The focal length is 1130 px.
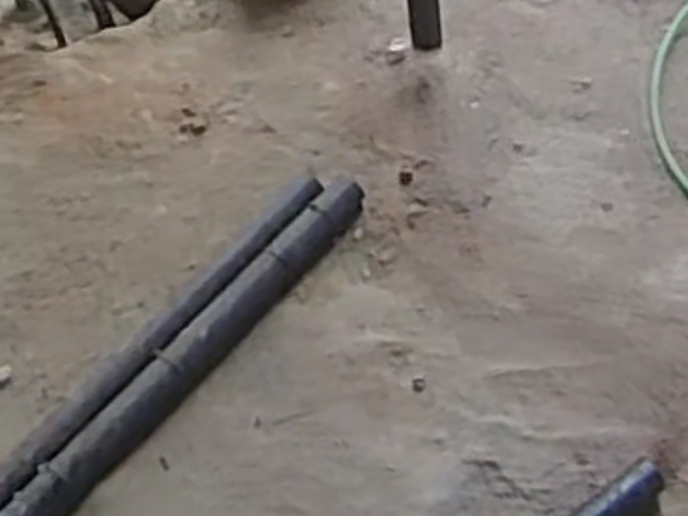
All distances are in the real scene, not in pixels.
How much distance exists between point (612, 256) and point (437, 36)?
0.853 feet

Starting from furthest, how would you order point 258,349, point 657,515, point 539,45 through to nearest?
point 539,45, point 258,349, point 657,515

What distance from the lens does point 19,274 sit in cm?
101.2

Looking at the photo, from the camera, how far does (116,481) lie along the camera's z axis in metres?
0.913

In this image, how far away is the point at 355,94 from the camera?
1.063 m

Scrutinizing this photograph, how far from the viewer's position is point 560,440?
881 millimetres

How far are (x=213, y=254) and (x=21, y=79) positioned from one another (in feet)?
0.903

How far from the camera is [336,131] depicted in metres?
1.047

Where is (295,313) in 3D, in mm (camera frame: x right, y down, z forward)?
(-38, 47, 962)

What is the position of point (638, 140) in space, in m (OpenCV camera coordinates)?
(0.269, -0.107, 1.006)

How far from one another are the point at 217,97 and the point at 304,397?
31.7 centimetres

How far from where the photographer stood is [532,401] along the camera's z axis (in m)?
0.901

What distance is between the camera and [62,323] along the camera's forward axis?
0.987 metres

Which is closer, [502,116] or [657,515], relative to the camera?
[657,515]

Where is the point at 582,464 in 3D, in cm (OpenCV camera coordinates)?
(18.8, 16.3, 87.2)

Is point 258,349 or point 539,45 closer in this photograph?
point 258,349

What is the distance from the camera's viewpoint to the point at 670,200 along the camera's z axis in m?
0.969

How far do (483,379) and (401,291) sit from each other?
0.348 ft

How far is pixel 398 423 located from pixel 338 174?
24.2 centimetres

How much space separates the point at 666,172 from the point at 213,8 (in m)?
0.474

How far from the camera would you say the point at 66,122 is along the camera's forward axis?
42.73 inches

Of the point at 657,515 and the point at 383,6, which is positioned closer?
the point at 657,515

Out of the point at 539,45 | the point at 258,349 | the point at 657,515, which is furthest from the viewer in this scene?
the point at 539,45
